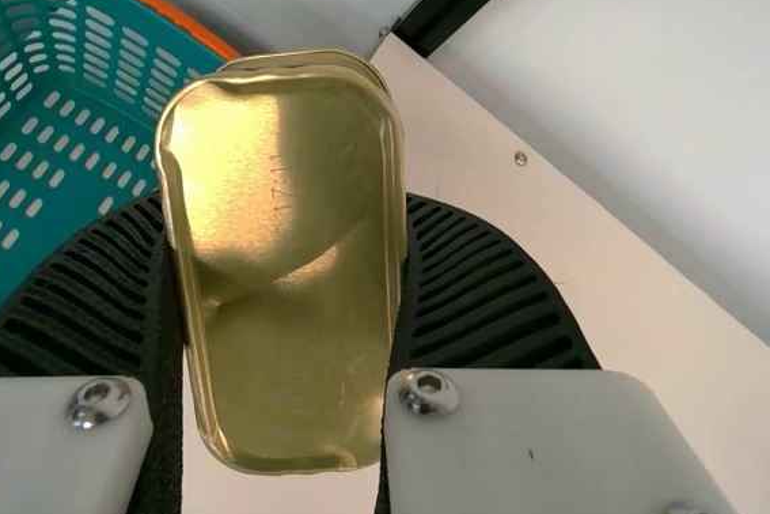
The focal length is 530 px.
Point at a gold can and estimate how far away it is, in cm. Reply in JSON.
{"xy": [288, 280], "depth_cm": 10.7}
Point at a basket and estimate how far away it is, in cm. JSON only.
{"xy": [57, 158], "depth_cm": 56.1}
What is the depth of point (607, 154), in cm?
53.6
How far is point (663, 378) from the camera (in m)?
0.496
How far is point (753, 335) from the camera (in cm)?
56.1
